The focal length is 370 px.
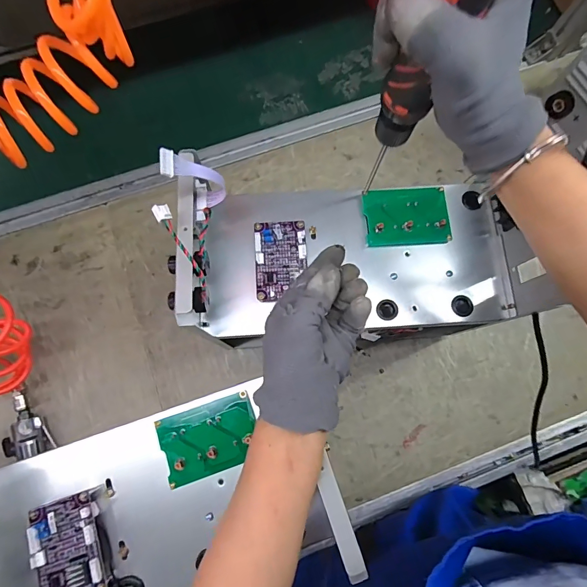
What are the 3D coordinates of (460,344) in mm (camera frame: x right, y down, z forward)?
(271, 83, 609)

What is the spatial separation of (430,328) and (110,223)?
1.781 feet

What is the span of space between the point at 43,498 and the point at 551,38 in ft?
3.65

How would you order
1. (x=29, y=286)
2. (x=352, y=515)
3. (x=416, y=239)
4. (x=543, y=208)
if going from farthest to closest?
(x=29, y=286) > (x=352, y=515) > (x=416, y=239) > (x=543, y=208)

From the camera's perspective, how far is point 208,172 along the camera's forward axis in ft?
1.08

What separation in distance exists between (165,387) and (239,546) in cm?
36.6

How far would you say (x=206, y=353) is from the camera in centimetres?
60.2

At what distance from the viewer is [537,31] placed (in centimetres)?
79.0

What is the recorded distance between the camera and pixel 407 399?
0.59 metres

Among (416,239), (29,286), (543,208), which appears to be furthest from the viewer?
(29,286)

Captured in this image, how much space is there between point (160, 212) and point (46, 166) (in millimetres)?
490

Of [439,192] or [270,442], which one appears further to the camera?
[439,192]

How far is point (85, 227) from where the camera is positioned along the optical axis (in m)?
0.63

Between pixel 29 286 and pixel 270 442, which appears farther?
pixel 29 286

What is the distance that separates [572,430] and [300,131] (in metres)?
0.68

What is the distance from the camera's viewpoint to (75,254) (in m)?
0.63

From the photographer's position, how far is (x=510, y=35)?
0.21 metres

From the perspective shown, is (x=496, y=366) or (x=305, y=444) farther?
(x=496, y=366)

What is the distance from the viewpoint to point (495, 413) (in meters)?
0.59

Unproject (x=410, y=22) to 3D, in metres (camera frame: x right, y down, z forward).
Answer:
(0.060, -0.138, 0.191)

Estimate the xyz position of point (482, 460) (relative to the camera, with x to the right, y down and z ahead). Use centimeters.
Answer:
(29.0, 25.7, 57.4)

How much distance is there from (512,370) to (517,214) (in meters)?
0.42

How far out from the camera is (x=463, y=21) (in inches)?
7.46
